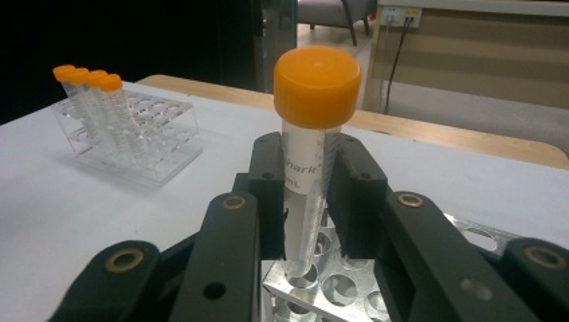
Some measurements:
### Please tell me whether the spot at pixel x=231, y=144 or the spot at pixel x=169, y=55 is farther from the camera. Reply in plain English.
The spot at pixel x=169, y=55 is further away.

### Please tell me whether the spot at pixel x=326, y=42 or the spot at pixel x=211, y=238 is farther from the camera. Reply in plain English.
The spot at pixel x=326, y=42 is further away.

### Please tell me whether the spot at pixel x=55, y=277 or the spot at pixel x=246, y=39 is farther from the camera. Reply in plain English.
The spot at pixel x=246, y=39 is further away.

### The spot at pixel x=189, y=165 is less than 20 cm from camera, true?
Nope

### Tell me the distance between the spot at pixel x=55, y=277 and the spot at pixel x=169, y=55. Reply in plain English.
Close to 117.1 cm.

